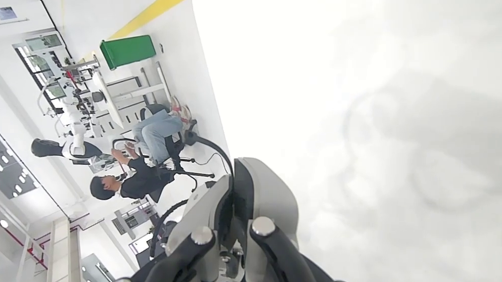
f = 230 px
[request] How far does the green bin located at x=123, y=51 extend at its longest?
[reply] 0.46 meters
[request] Looking at this photo, what's the depth of the green bin located at x=123, y=51?
[reply] 2.15 meters
